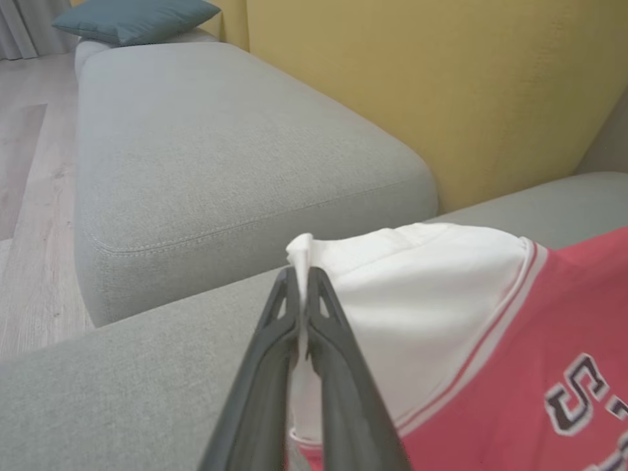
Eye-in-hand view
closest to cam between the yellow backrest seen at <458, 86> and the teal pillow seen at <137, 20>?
the yellow backrest
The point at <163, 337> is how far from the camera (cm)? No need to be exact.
about 23 cm
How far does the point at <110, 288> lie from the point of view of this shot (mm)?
about 359 mm
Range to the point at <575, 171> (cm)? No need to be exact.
about 68 cm
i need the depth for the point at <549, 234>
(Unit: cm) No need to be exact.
about 35 cm
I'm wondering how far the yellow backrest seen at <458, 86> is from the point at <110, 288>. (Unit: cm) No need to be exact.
about 59 cm
